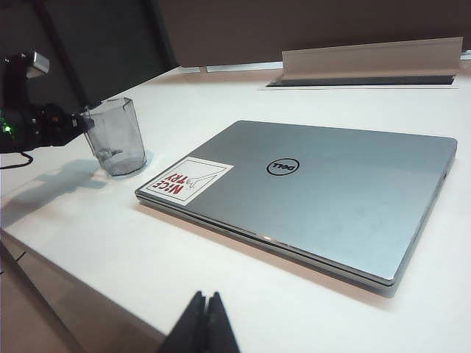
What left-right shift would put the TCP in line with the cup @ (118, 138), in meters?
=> 0.18 m left
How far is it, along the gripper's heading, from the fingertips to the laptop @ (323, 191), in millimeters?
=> 225 mm
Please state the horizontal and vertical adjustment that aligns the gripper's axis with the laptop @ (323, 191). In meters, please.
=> 0.09 m right, 0.11 m down
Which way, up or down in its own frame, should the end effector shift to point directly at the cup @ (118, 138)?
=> down
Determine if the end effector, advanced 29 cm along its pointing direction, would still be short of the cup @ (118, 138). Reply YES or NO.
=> YES
